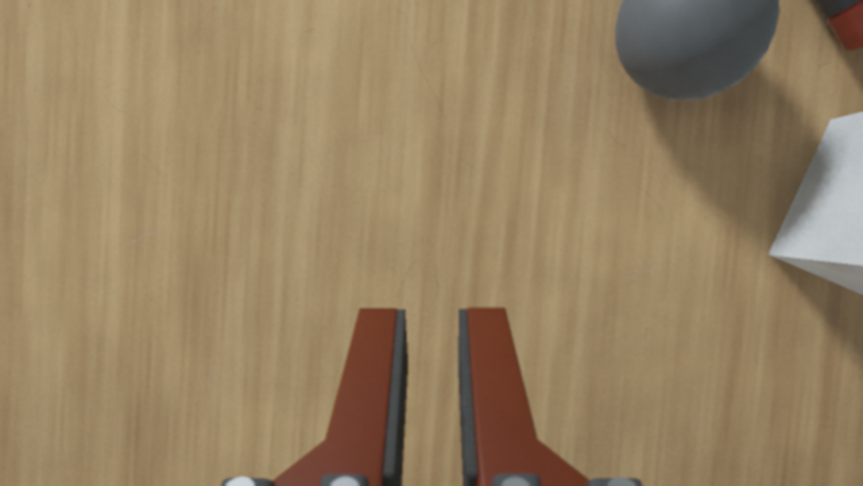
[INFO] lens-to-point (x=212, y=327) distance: 6.4 in
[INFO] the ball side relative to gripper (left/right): right
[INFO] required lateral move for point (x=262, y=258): left
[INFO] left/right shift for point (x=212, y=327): 2.7 in left
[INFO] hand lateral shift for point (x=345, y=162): 1.0 in left
